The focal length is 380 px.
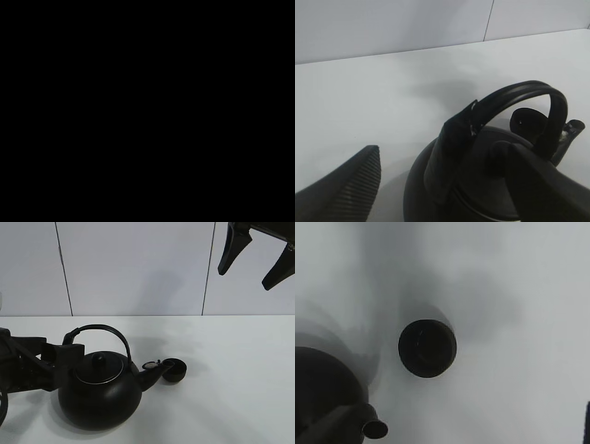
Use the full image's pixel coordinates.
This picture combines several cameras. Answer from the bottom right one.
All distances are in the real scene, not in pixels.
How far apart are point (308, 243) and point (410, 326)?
13.2cm

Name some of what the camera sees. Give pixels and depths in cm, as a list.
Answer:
- cup (427, 349): 32.6 cm

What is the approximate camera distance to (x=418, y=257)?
342 millimetres

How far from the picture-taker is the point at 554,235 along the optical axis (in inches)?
11.95

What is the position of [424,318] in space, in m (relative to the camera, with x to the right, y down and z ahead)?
(-0.017, -0.014, 0.346)

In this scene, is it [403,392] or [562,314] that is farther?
[403,392]

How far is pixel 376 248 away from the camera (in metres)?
0.350

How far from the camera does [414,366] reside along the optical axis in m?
0.325

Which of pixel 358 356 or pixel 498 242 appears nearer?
pixel 498 242

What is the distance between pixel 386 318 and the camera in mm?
358

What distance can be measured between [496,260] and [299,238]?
188mm

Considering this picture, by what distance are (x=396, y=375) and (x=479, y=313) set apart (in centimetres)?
10.0

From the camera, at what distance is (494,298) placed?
1.064 feet

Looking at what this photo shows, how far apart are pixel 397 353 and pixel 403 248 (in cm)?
9.6

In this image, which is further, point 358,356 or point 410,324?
point 358,356

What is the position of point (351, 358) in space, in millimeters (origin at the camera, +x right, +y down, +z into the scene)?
(-87, 24, 372)

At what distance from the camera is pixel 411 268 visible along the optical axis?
13.58 inches

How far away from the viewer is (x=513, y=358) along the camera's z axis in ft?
1.062
